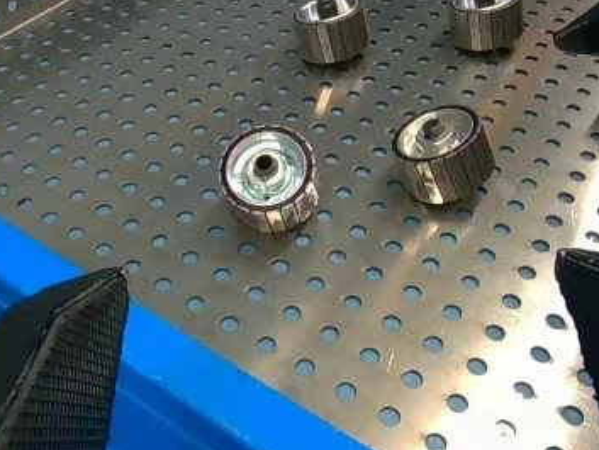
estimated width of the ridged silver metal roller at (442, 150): 0.036 m
